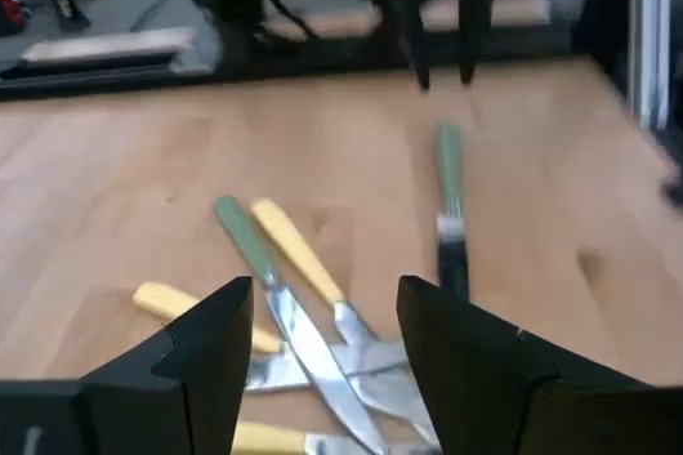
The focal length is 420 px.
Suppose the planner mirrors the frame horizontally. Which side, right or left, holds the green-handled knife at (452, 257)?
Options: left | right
left

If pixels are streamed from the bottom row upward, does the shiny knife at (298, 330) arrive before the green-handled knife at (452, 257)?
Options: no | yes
yes

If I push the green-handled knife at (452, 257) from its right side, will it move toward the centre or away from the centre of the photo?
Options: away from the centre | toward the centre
toward the centre

